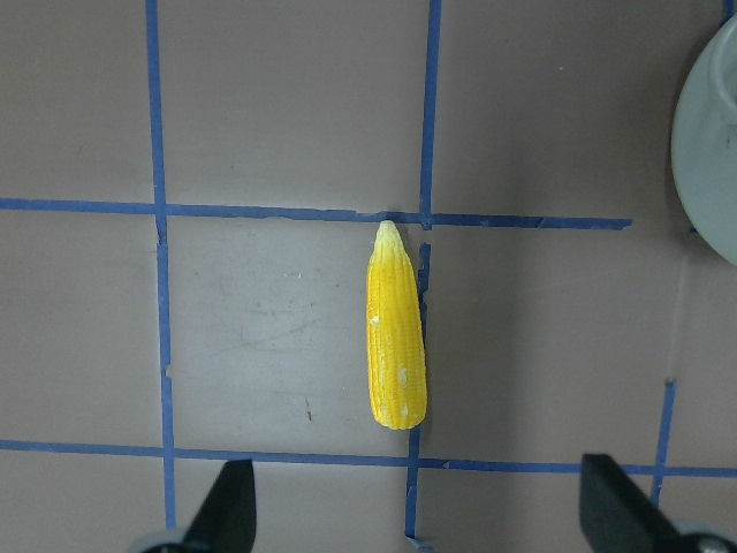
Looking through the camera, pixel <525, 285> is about 19.2 in away.
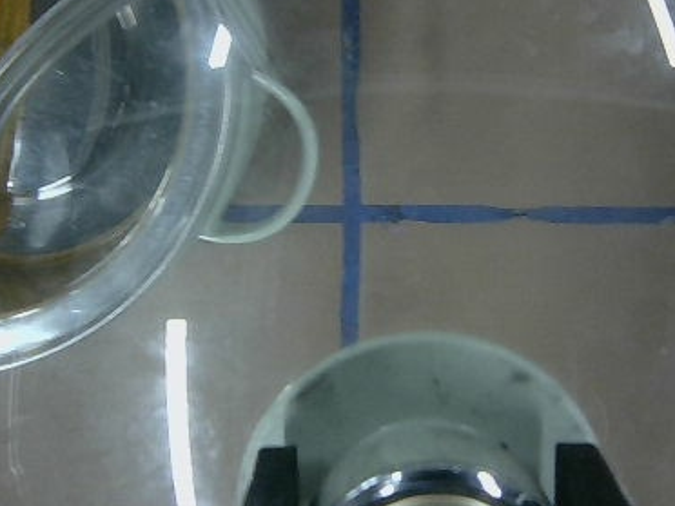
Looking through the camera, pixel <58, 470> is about 15.5 in away.
